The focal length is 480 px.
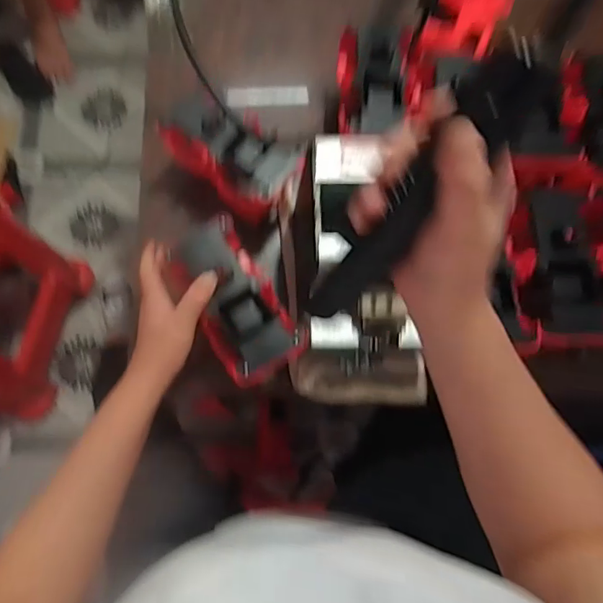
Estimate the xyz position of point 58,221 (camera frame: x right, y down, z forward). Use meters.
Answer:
(-0.687, -0.223, 1.232)

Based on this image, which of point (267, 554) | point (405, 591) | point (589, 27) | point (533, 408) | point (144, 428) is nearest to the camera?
point (405, 591)

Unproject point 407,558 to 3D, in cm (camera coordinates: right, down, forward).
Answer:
(5.4, 14.1, 27.6)

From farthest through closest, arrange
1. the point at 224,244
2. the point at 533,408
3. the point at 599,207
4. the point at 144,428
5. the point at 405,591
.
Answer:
the point at 599,207
the point at 224,244
the point at 144,428
the point at 533,408
the point at 405,591

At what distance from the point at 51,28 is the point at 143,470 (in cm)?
134.2

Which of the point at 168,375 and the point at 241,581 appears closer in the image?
the point at 241,581

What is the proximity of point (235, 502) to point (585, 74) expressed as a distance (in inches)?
27.06

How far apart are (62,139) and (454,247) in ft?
4.529

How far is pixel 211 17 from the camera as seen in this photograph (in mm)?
650

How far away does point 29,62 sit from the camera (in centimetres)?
133.9

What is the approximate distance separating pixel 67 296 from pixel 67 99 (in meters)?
0.655

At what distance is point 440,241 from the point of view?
273 mm

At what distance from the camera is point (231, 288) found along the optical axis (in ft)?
1.476

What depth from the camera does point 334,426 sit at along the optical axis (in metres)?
1.259

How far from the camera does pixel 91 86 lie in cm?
137.4

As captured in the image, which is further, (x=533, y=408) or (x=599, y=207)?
(x=599, y=207)

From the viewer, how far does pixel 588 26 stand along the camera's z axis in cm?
76.7

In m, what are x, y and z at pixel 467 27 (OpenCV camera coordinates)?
(0.185, -0.321, 0.591)

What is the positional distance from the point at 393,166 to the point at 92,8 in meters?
1.677

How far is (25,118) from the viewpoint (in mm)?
1326

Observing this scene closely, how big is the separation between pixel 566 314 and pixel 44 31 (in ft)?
5.047

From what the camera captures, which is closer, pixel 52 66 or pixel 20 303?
pixel 20 303

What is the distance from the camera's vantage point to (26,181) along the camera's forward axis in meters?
1.274
